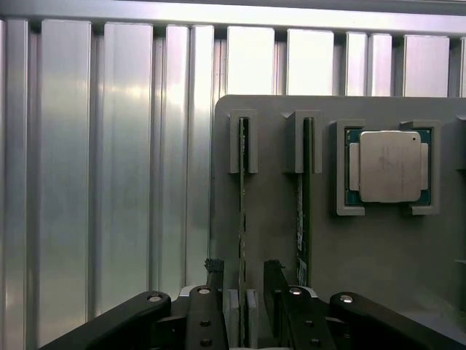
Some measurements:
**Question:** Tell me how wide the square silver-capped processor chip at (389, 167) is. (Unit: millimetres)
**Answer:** Roughly 38 mm

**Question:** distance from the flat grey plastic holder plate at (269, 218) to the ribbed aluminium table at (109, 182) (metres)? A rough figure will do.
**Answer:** Roughly 0.11 m

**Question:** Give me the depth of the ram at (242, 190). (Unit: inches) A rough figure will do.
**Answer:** Roughly 6 in

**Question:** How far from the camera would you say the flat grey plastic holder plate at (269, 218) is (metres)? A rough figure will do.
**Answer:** Roughly 0.18 m

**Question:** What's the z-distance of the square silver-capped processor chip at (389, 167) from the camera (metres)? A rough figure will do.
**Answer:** Roughly 0.17 m

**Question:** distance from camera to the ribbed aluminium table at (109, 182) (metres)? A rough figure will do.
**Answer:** Roughly 0.19 m

